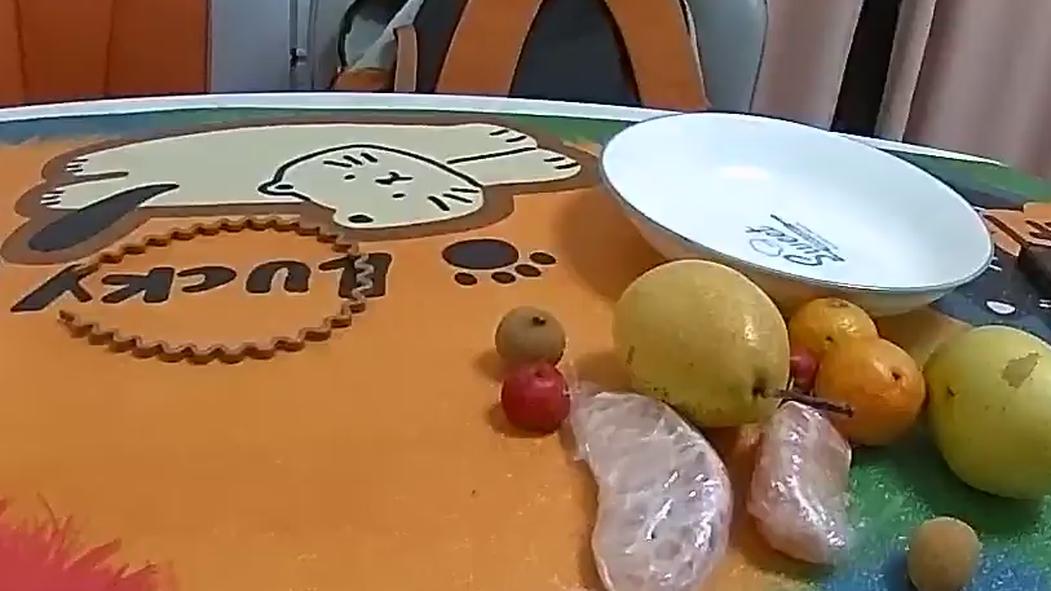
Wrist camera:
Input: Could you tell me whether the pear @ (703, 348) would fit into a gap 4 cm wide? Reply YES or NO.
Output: NO
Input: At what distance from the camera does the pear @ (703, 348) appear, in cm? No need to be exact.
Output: 33 cm, roughly.
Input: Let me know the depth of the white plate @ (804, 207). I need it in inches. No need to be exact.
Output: The white plate @ (804, 207) sits about 21 in away.
